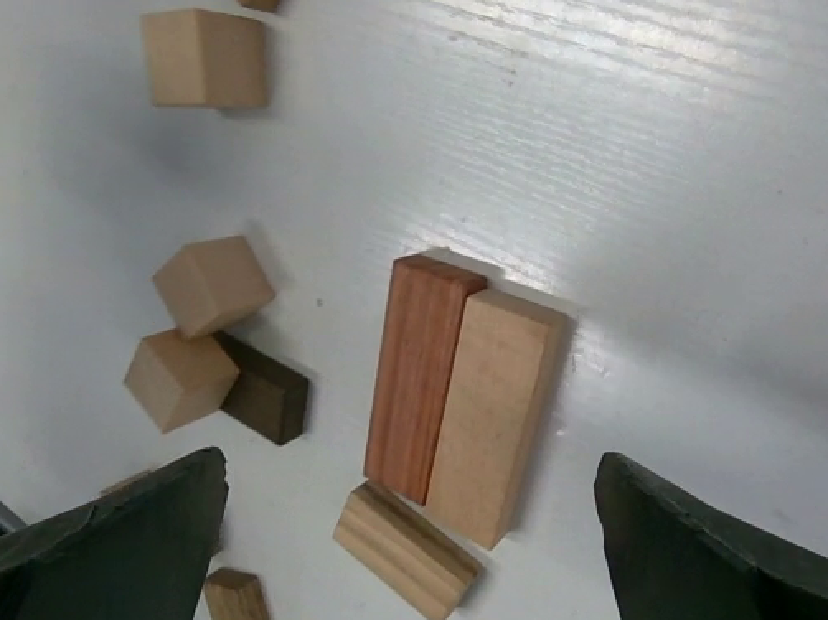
- Does the reddish-brown block at (431, 289) lie closer than 200 millimetres to the tips of the claw?
- Yes
- Is the tan wood block at (505, 366) further left than the gripper is?
- No
- Is the tan wood block at (505, 366) beyond where the jaws end up after a 20 millimetres advance along their pointing direction?
- Yes
